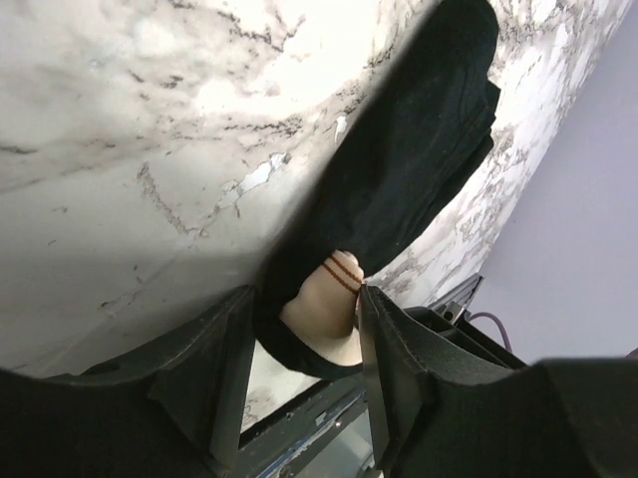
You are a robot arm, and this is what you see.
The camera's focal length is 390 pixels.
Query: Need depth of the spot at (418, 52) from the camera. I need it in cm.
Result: It's roughly 15.4 centimeters from the lens.
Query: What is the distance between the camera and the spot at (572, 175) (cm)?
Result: 64.3 centimeters or so.
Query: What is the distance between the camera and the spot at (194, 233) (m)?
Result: It's about 0.114 meters away.
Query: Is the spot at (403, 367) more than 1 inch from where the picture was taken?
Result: yes
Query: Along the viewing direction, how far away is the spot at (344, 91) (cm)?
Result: It's about 13.6 centimeters away.
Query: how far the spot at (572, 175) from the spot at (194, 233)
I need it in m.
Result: Somewhere around 0.705 meters.
